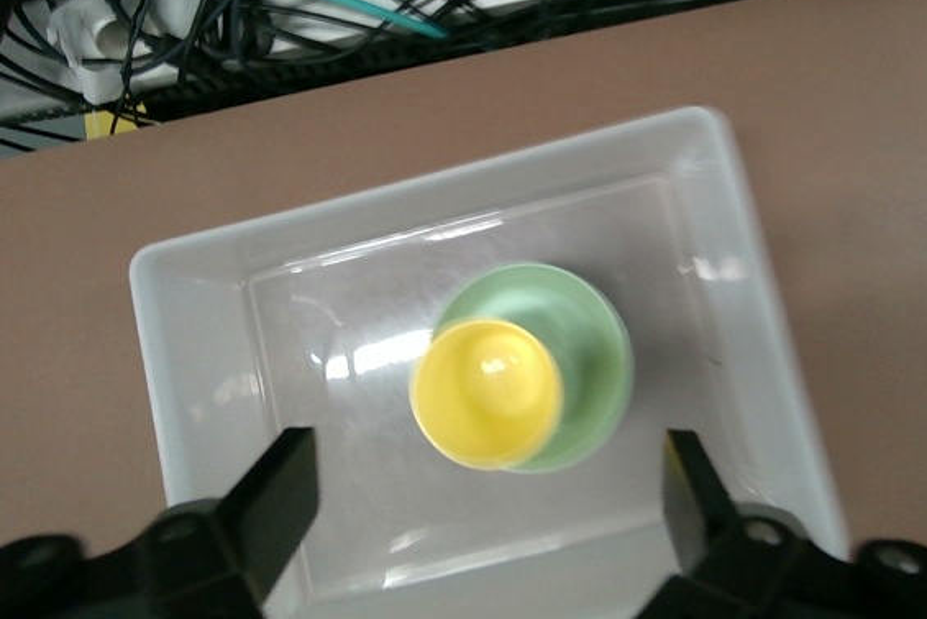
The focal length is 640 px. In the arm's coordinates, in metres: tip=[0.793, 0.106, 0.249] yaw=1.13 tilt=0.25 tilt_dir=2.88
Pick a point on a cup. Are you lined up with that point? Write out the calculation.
Cup: at (484, 399)
Spot straight below the gripper: (524, 408)
Offset right in the image ≈ -0.020 m
Offset up in the image ≈ 0.004 m
Image right, in the arm's axes = (cos(yaw), sin(yaw)) = (cos(1.13), sin(1.13)) = (0.427, 0.904)
Image up, in the arm's axes = (-sin(yaw), cos(yaw)) = (-0.904, 0.427)
Move = offset right · image right + offset up · image up = -0.020 · (0.427, 0.904) + 0.004 · (-0.904, 0.427) = (-0.012, -0.016) m
Target = tip + move = (0.793, 0.106) + (-0.012, -0.016) = (0.781, 0.090) m
Distance to move = √((-0.012)² + (-0.016)²) = 0.02000 m
Lined up (within 0.02 m)? 0.02000 ≥ 0.02, so no
